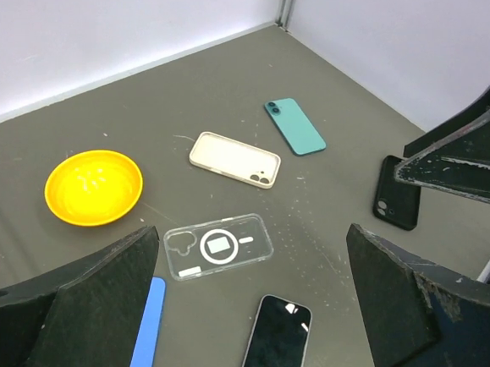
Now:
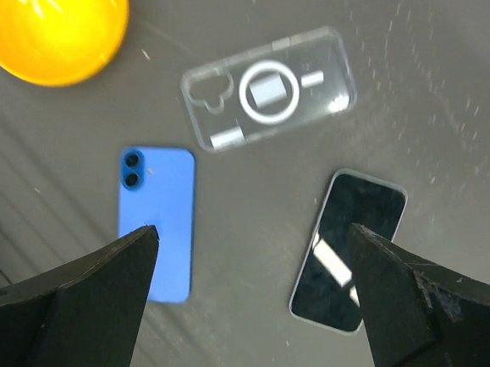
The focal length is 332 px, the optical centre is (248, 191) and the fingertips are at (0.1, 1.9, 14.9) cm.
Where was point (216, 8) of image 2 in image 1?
[189, 199]
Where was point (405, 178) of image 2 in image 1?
[309, 302]
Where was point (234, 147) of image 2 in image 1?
[195, 277]
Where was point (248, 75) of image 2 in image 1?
[206, 236]
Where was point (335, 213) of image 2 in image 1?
[264, 325]
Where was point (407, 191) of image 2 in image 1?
[311, 310]
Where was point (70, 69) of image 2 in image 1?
[91, 220]
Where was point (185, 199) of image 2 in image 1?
[156, 312]
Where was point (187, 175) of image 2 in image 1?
[159, 294]
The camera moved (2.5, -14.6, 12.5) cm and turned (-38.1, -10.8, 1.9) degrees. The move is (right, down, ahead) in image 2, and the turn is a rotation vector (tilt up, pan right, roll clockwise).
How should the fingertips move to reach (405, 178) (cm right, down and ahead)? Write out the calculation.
In image 1: (309, 302)
Lens distortion: small
With the camera's turn undone = (309, 302) rotated by (38.1, 10.8, -1.9) degrees = (380, 68)
Disparity in y = 68 − 178 = -110 px
Pixels from centre = 68 − 191 = -123 px
Depth = (focal length × move down − pixels from centre × move ahead) / disparity = (332 × (-14.6) − (-123) × 12.5) / (-110) = (-4847.2 − (-1537.5)) / (-110) = -3309.7 / (-110) = 30.1 cm
Right of the camera = (x − centre x) × depth / focal length = (405 − 248) × 30.1 / 332 = 14.2 cm
Down from the camera = (y − centre y) × depth / focal length = (178 − 191) × 30.1 / 332 = -1.2 cm
From the fingertips = (right, down, depth) − fingertips = (14.2, -1.2, 30.1) − (0.1, 1.9, 14.9) = (14.1, -3.1, 15.2) cm
Between the fingers? no
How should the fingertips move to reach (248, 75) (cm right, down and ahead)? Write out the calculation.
In image 1: (206, 236)
Lens distortion: small
With the camera's turn undone = (206, 236) rotated by (38.1, 10.8, -1.9) degrees = (267, -3)
Disparity in y = -3 − 75 = -78 px
Pixels from centre = -3 − 191 = -194 px
Depth = (focal length × move down − pixels from centre × move ahead) / disparity = (332 × (-14.6) − (-194) × 12.5) / (-78) = (-4847.2 − (-2425)) / (-78) = -2422.2 / (-78) = 31.1 cm
Right of the camera = (x − centre x) × depth / focal length = (248 − 248) × 31.1 / 332 = 0.0 cm
Down from the camera = (y − centre y) × depth / focal length = (75 − 191) × 31.1 / 332 = -10.9 cm
From the fingertips = (right, down, depth) − fingertips = (0.0, -10.9, 31.1) − (0.1, 1.9, 14.9) = (-0.1, -12.8, 16.2) cm
Between the fingers? no
